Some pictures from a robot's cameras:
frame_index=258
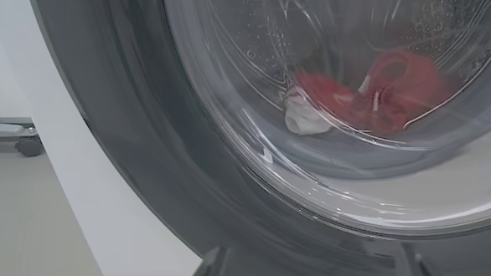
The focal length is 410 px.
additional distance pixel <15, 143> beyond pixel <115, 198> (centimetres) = 58.4
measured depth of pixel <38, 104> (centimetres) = 38.2
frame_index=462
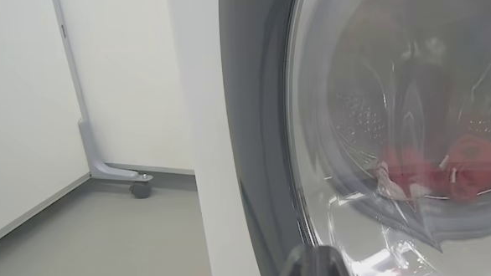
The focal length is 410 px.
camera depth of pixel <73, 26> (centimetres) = 116.5
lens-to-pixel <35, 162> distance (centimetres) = 110.5
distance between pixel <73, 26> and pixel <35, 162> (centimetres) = 35.8
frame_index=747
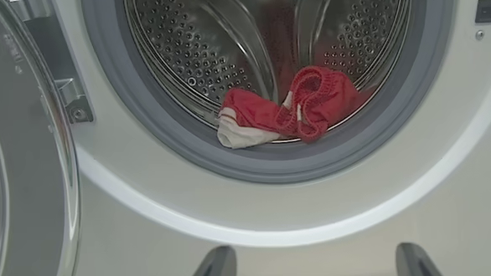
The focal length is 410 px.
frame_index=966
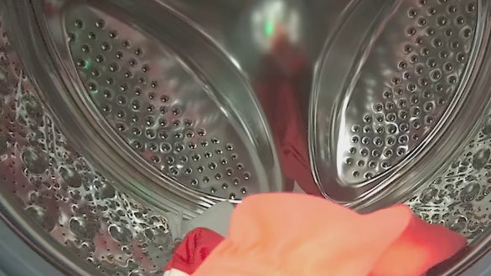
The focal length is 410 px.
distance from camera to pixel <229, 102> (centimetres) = 45.7
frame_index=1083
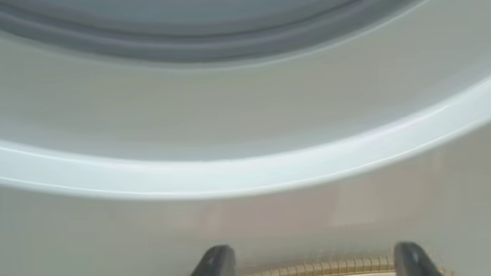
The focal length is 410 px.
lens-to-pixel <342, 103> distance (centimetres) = 20.6
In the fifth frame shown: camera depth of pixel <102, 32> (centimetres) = 18.3
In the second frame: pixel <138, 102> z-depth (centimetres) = 117.3
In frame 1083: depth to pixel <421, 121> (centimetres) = 20.0
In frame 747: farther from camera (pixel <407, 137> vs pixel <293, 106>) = pixel <293, 106>
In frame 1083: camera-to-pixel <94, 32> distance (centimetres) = 18.3
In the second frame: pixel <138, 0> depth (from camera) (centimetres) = 107.9
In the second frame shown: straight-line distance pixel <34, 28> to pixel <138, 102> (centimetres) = 28.1
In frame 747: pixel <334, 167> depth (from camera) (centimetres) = 43.7
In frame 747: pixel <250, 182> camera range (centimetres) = 45.4
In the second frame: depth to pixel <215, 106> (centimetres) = 45.4
